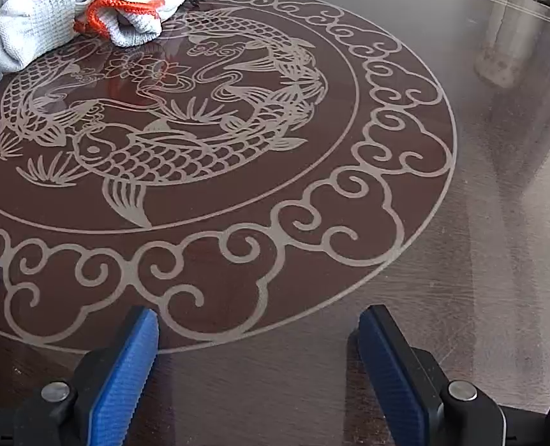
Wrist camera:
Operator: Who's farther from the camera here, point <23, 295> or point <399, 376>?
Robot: Point <23, 295>.
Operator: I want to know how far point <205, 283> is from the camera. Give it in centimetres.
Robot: 13.8 centimetres.
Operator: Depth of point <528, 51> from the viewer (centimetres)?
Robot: 27.8 centimetres.
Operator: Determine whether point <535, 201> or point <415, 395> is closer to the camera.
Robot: Point <415, 395>.
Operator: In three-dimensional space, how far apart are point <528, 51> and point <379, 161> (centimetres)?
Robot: 24.4 centimetres.
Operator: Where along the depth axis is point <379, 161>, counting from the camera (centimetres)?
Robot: 17.8 centimetres.
